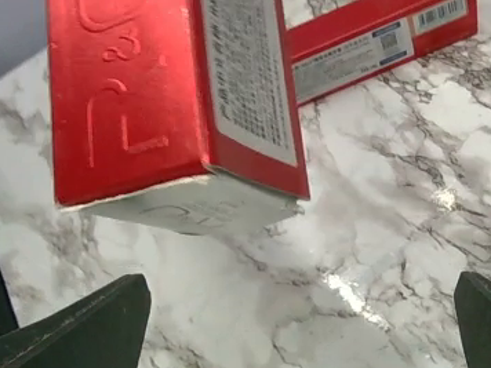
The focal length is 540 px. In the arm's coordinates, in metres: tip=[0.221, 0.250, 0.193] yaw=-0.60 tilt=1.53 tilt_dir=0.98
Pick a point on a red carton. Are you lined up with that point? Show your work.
Red carton: at (177, 135)
Spot straight below the gripper: (298, 286)
Gap right in the picture ≈ -0.009 m
Gap up in the picture ≈ 0.005 m
Picture right, in the arm's axes = (cos(yaw), sin(yaw)) = (cos(-0.60), sin(-0.60)) = (0.825, -0.565)
Picture up, in the arm's axes = (-sin(yaw), cos(yaw)) = (0.565, 0.825)
Move = gap right × picture right + gap up × picture up = -0.009 × (0.825, -0.565) + 0.005 × (0.565, 0.825) = (-0.005, 0.009) m
Goal = tip + move = (0.221, 0.250) + (-0.005, 0.009) = (0.216, 0.259) m
Distance to move = √((-0.005)² + 0.009²) = 0.010 m
Lined up (within 0.02 m)? 0.010 < 0.02, so yes
